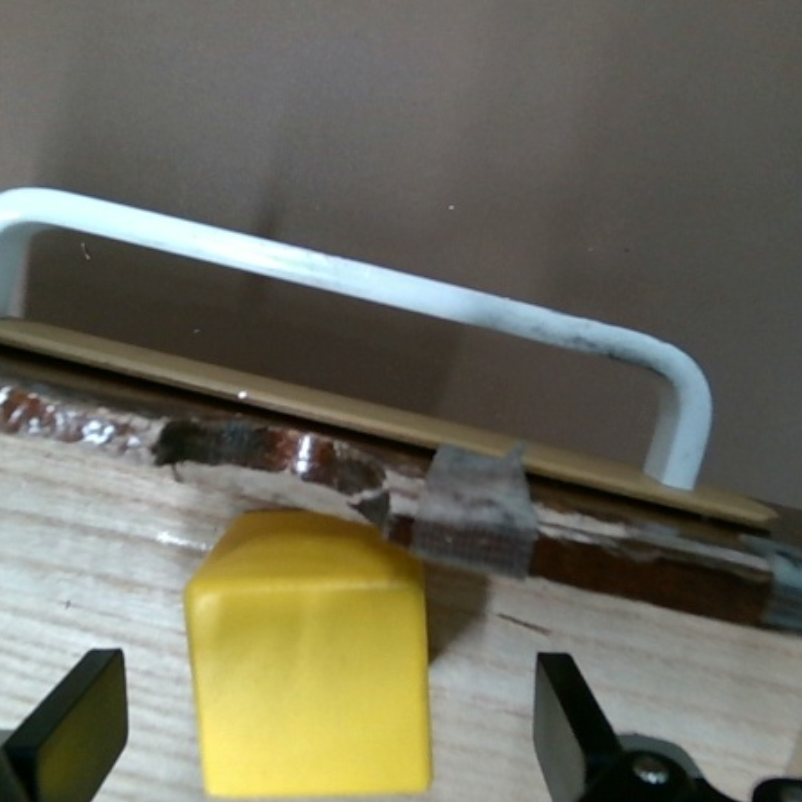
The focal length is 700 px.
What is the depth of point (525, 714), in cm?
19.7
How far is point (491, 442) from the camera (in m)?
0.150
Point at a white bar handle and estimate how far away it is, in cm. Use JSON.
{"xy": [0, 227], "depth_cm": 14.8}
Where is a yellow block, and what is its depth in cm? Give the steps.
Position in the image: (303, 606)
Opposite edges: (192, 657), (426, 648)
Apparent size = √((426 - 192)² + (657 - 648)²) = 234 px
True size ≈ 4.9 cm
Depth = focal length × true size / apparent size = 700 × 4.9 / 234 = 14.7 cm
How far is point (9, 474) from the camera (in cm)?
18.8
